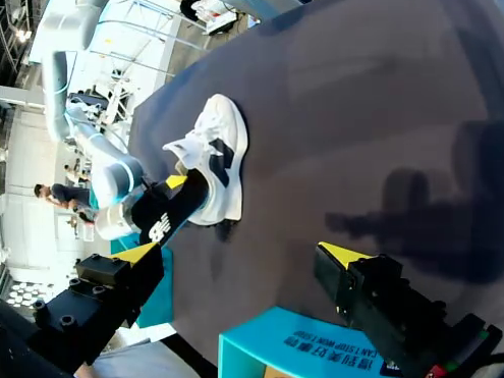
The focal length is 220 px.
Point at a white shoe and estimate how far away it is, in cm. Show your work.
Pixel: (213, 149)
Edge pixels: (197, 118), (234, 220)
Apparent span = sqrt((234 - 197)^2 + (220 - 118)^2) = 109 px
Physical span ≈ 22.6 cm
Depth = focal length * physical span / apparent span = 220 * 22.6 / 109 = 45.6 cm
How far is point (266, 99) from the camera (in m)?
0.43
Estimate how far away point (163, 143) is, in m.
0.77
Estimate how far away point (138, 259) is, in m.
0.08
